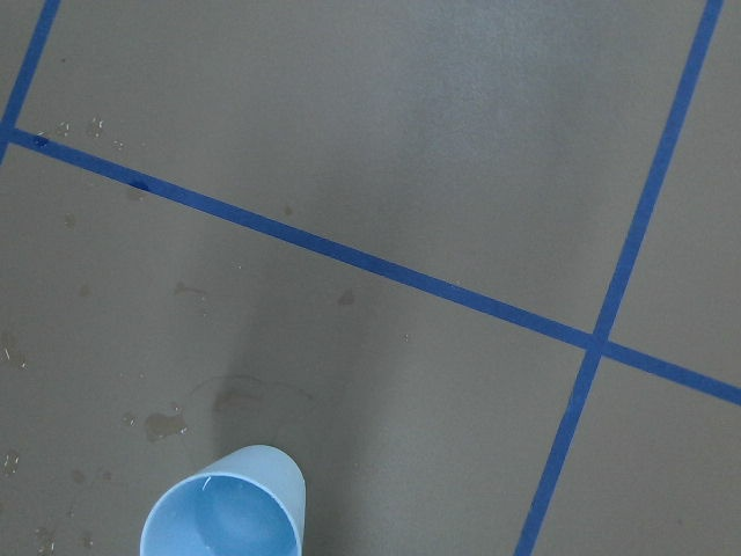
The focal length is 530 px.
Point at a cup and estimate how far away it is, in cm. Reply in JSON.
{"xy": [240, 506], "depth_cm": 32.4}
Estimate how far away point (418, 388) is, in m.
0.332
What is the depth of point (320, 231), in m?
0.335
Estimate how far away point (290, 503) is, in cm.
26.5
